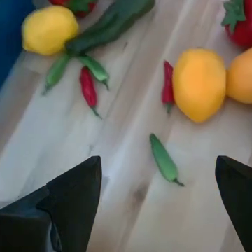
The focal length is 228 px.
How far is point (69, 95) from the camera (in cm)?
27.8
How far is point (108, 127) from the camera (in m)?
0.264
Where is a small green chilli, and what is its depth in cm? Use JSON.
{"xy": [165, 160], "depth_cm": 23.8}
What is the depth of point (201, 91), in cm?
21.7
